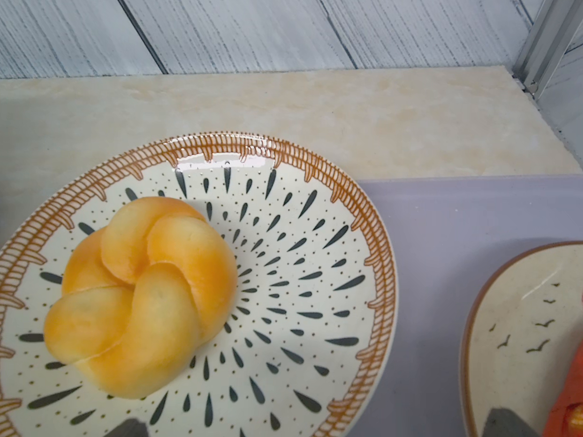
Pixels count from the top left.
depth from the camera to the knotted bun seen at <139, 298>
14 centimetres
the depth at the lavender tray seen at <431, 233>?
21 centimetres
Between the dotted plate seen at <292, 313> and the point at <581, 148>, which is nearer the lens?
The dotted plate seen at <292, 313>
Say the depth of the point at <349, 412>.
12 centimetres
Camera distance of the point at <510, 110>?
31 centimetres
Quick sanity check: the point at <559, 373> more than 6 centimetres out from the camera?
Yes
